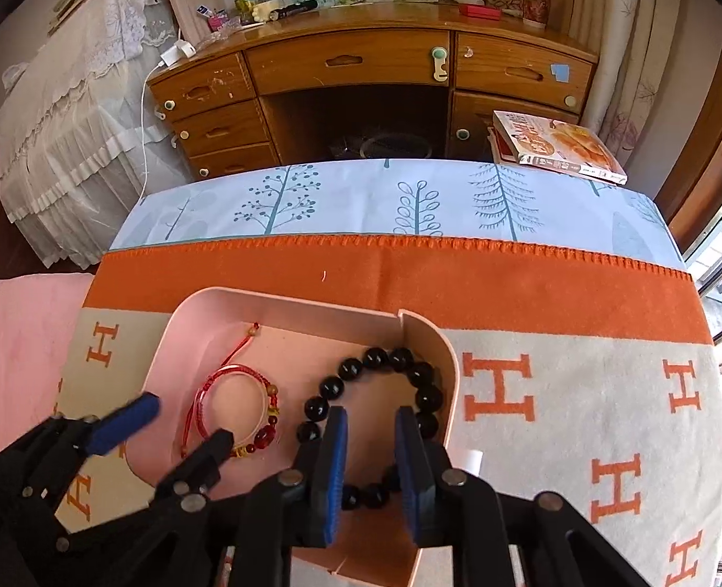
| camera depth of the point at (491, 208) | 257 millimetres. |
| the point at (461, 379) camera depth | 184 millimetres. |
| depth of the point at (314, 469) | 77 millimetres. |
